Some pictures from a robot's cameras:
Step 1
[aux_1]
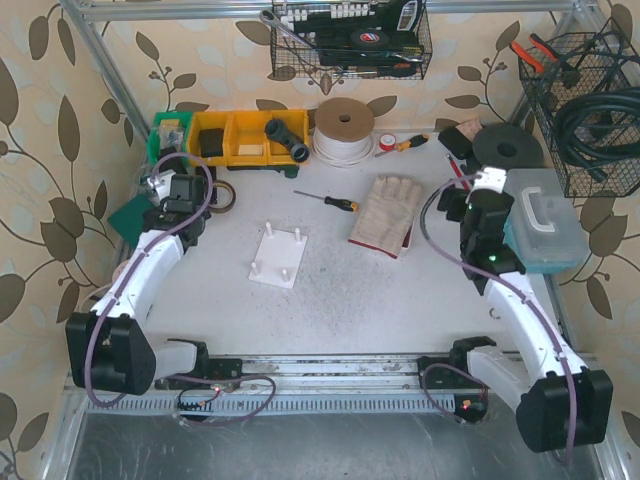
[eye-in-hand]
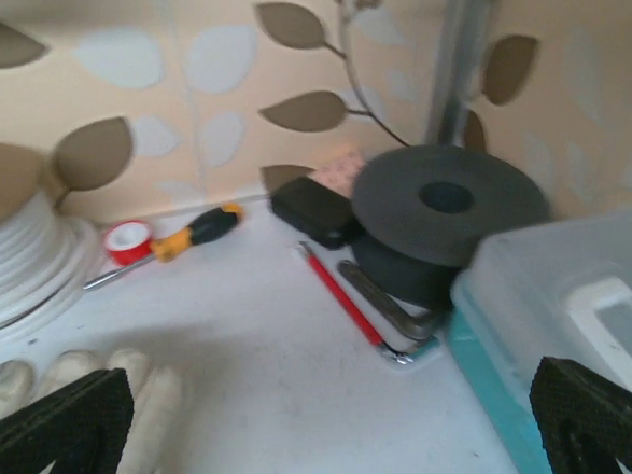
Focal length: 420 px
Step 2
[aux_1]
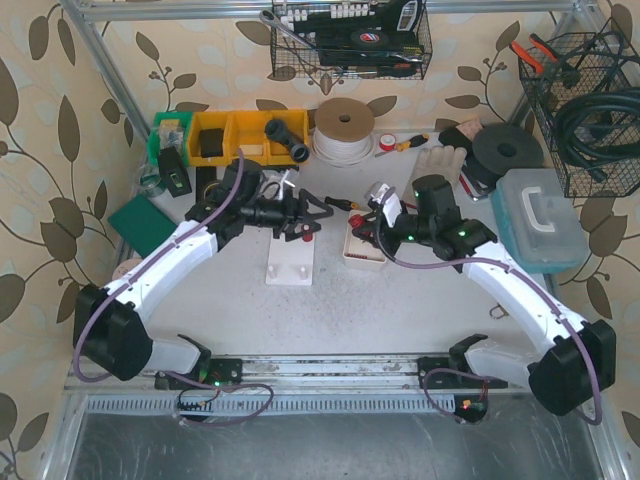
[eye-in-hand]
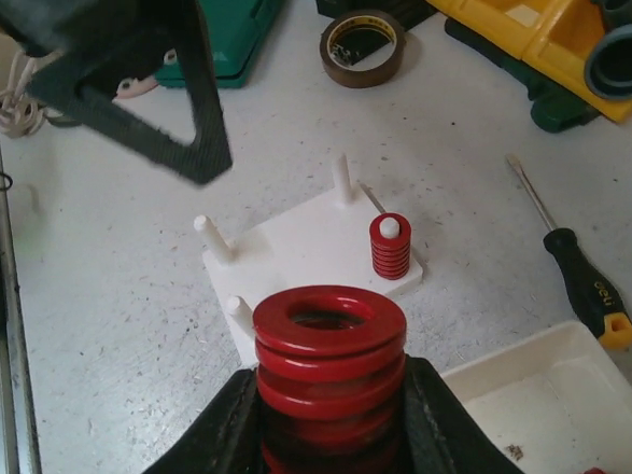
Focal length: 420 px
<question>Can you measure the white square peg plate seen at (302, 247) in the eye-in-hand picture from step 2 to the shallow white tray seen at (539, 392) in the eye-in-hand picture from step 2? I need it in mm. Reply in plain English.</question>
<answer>That's roughly 208 mm.</answer>
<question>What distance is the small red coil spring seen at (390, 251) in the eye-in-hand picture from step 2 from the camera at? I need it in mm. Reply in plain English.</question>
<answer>Around 296 mm.</answer>
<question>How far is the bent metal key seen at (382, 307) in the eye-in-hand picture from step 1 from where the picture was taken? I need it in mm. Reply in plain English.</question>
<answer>The camera is 396 mm from the bent metal key seen at (382, 307) in the eye-in-hand picture from step 1.</answer>
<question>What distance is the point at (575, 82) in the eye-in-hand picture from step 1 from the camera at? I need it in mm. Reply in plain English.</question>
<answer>379 mm, roughly.</answer>
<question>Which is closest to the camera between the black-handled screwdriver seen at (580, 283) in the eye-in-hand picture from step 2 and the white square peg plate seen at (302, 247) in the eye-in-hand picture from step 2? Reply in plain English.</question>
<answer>the black-handled screwdriver</answer>
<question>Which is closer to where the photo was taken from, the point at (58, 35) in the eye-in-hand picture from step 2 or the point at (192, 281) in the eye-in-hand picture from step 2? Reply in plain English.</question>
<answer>The nearer one is the point at (58, 35) in the eye-in-hand picture from step 2.</answer>
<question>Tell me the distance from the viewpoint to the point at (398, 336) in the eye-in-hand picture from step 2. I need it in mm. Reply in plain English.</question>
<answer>That's 81 mm.</answer>
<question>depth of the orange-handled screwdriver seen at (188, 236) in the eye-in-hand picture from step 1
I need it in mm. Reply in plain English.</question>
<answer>It's about 463 mm away.</answer>
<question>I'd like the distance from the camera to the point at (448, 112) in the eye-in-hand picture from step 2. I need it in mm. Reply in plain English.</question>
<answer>I'd estimate 444 mm.</answer>
